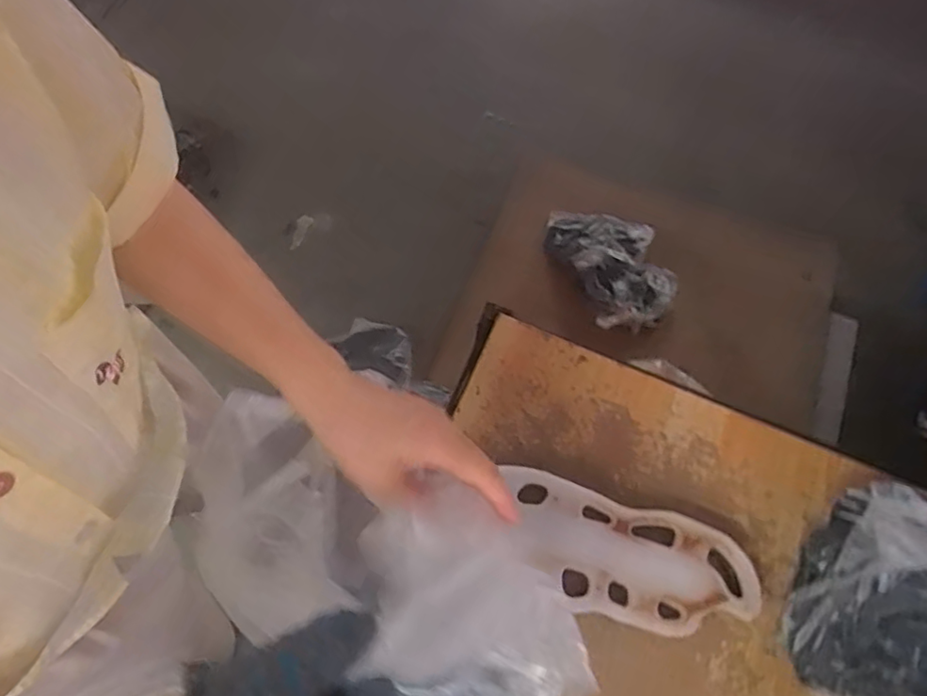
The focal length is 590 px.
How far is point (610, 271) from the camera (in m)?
1.308
